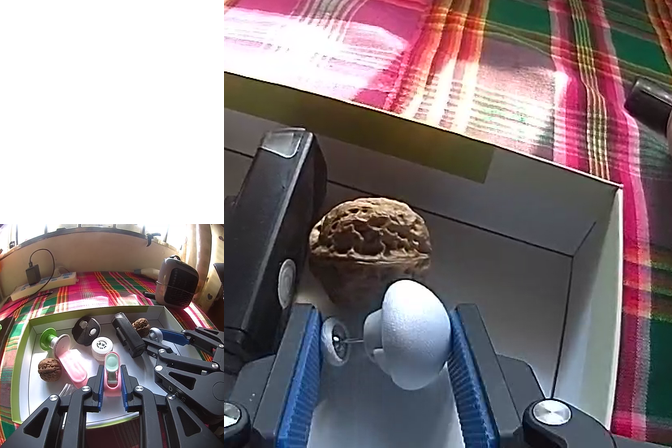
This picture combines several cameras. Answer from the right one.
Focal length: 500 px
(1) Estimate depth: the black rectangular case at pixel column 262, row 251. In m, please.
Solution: 0.112 metres.
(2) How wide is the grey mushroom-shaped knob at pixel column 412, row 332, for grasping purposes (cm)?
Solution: Probably around 2.0 centimetres.
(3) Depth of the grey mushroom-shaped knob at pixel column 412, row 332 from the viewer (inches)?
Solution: Roughly 4.1 inches.
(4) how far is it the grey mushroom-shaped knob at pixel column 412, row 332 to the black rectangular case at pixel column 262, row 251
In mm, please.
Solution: It comes to 39 millimetres.
